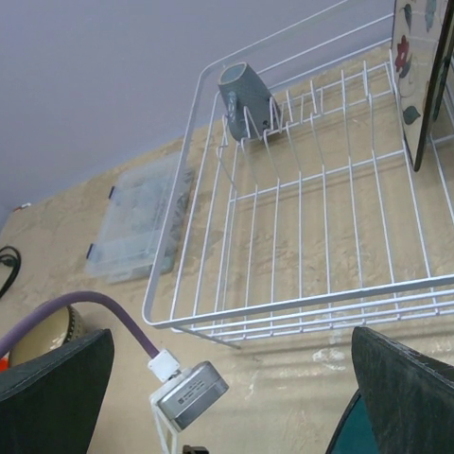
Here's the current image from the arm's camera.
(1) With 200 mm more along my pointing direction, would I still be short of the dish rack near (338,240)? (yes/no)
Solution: Yes
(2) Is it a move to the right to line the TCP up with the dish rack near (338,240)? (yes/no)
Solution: Yes
